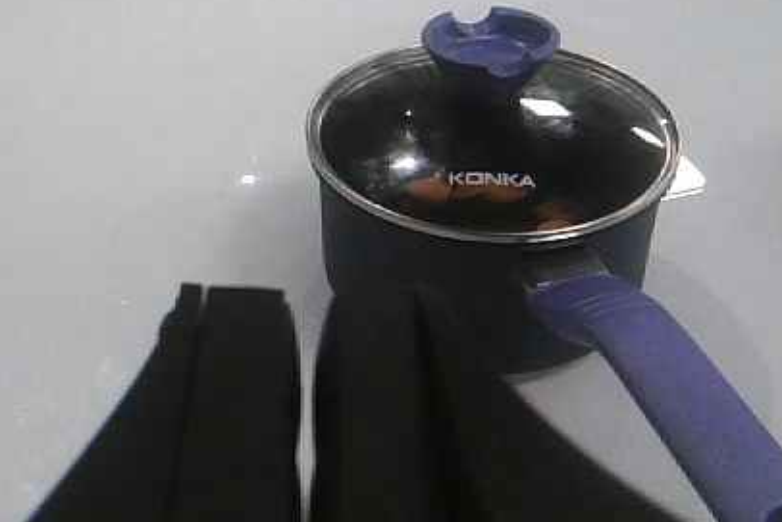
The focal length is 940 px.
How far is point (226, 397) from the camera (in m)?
0.088
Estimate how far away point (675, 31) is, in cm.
70.3
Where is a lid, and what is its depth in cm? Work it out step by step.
Location: (551, 153)
Edges: (311, 155), (674, 131)
Span in the image = sqrt((674 - 311)^2 + (155 - 131)^2) = 364 px
Physical span ≈ 16.4 cm
Depth = focal length * physical span / span in the image = 940 * 16.4 / 364 = 42.4 cm
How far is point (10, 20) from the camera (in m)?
0.771
